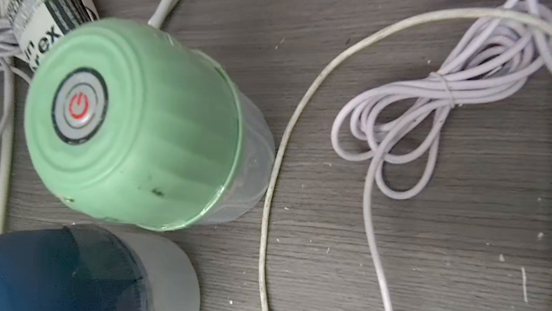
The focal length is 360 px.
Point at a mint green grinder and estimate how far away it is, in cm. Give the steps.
Position in the image: (149, 139)
Edge pixels: (112, 221), (185, 47)
Size in the image = sqrt((185 - 112)^2 + (221 - 47)^2) = 189 px
Physical size: about 7.3 cm
Depth = focal length * physical size / size in the image = 360 * 7.3 / 189 = 13.9 cm
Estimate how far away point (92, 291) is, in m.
0.163
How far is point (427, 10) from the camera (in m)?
0.214
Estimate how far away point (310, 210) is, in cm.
22.8
